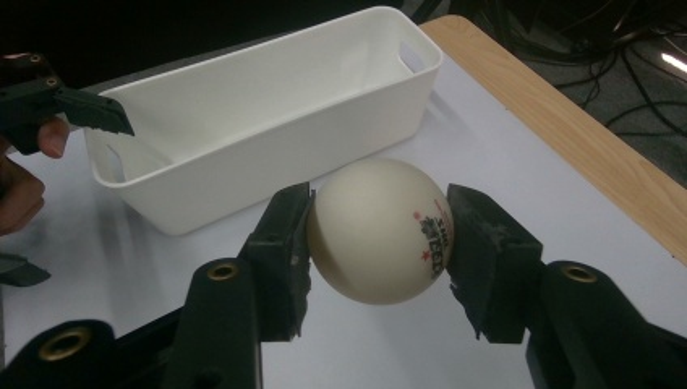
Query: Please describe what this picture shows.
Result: A dark gripper holds an off-white ball with printed markings above a white-topped table, with an empty white rectangular container behind it and a hand beside another dark gripper at the left.
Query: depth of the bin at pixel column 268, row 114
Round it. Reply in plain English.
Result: 36 cm or so.
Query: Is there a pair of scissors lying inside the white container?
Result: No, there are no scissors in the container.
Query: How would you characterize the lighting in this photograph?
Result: Dim, with soft shadows.
